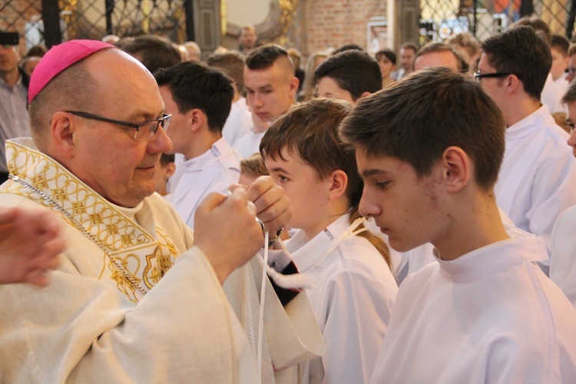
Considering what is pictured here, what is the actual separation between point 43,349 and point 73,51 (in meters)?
0.83

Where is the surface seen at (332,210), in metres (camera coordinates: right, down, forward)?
(0.16, 0.06, 2.36)

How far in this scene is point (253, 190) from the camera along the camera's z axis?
5.59 ft

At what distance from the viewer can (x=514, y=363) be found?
4.71 ft

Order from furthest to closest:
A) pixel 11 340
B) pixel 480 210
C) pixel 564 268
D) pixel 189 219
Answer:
pixel 189 219
pixel 564 268
pixel 480 210
pixel 11 340

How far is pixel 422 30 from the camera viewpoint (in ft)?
36.4

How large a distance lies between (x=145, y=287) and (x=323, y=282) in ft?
1.90

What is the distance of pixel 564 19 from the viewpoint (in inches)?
432

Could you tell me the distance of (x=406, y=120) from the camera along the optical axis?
1.67m

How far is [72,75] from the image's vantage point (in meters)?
1.78

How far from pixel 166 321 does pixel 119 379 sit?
15 centimetres

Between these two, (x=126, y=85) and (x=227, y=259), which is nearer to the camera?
(x=227, y=259)

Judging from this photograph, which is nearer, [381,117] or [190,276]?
[190,276]

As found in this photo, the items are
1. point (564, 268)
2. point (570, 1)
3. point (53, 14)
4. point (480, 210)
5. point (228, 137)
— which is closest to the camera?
point (480, 210)

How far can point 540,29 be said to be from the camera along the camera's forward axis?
666cm

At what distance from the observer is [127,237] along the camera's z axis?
182cm

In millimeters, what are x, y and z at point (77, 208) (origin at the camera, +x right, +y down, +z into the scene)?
(-545, 43, 1742)

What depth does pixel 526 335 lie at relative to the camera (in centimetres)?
145

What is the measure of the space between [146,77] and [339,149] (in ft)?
2.60

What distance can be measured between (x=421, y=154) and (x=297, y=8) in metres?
14.4

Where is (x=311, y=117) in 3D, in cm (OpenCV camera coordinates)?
(8, -26, 239)

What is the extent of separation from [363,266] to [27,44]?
12.8 m
